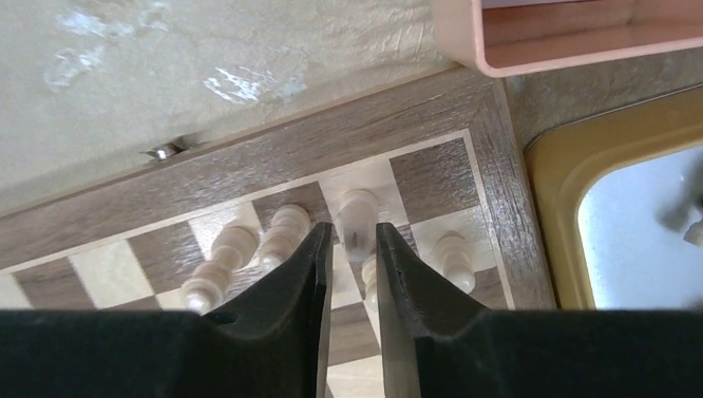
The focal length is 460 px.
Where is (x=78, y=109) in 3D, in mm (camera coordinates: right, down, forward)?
(-127, -42, 212)

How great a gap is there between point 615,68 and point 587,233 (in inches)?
3.01

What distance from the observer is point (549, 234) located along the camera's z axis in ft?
0.618

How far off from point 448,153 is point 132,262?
5.84 inches

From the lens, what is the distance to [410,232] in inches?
7.74

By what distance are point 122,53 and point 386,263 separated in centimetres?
16.2

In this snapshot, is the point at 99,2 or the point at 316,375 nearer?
the point at 316,375

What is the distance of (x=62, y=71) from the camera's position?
206mm

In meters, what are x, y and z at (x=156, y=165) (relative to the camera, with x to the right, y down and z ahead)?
(-0.083, -0.014, 0.196)

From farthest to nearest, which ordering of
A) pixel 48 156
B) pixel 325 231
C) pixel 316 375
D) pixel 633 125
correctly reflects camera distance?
pixel 48 156 > pixel 633 125 > pixel 325 231 > pixel 316 375

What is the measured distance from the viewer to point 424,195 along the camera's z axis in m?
0.191

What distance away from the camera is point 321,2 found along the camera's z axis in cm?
19.1

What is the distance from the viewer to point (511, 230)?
0.193 metres

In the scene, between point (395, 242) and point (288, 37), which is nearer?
point (395, 242)

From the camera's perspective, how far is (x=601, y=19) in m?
0.180

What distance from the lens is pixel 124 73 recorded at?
8.07 inches

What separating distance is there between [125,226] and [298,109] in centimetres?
9.2

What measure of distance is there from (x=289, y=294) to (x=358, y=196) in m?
0.102

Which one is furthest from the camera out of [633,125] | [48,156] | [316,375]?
[48,156]

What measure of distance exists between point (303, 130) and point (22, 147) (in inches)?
5.63

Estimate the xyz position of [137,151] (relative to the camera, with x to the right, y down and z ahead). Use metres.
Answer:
(-0.101, -0.023, 0.217)

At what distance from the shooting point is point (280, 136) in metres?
0.186
